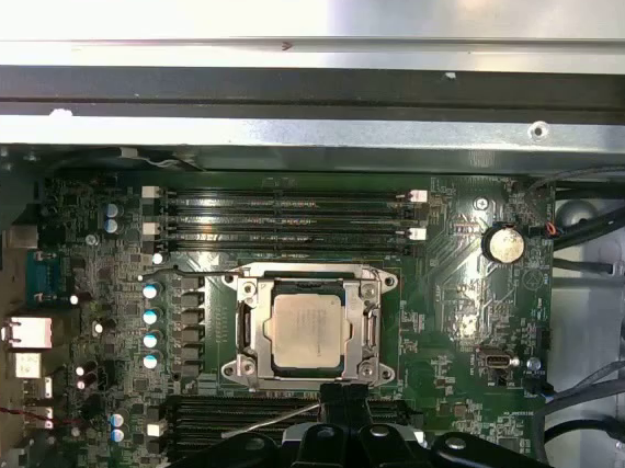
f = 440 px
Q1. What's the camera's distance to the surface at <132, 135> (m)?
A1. Roughly 0.106 metres from the viewpoint.

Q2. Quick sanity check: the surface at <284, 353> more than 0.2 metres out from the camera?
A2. Yes.

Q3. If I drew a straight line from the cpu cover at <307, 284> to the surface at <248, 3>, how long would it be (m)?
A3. About 0.181 metres, straight-line.

